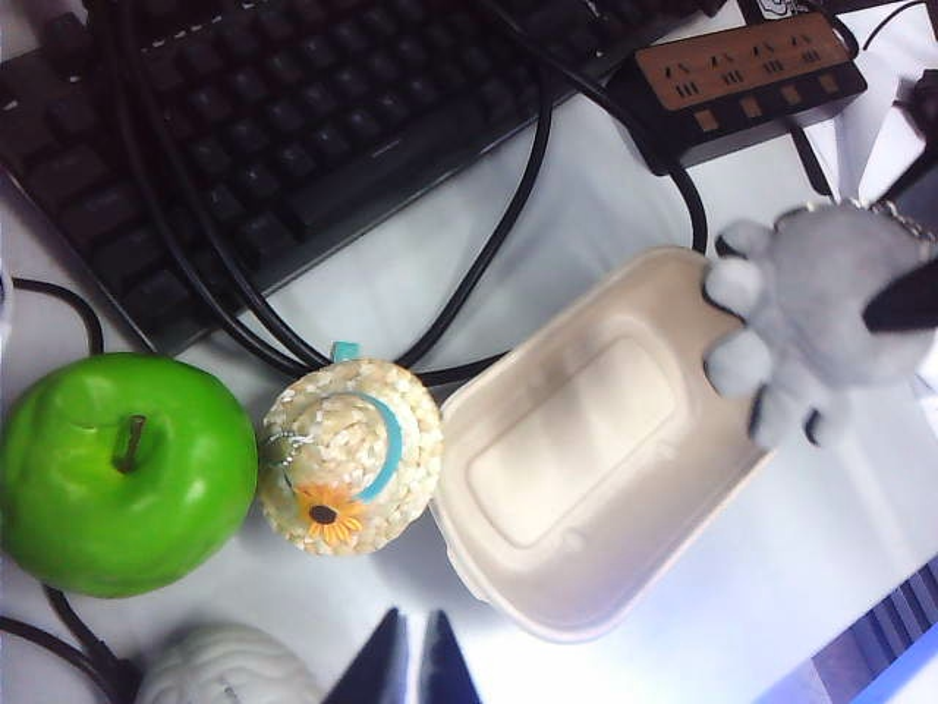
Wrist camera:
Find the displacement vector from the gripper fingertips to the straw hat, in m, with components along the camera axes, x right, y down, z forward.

[-0.035, -0.009, 0.137]

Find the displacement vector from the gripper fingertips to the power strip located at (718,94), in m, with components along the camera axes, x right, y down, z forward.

[0.157, -0.200, 0.322]

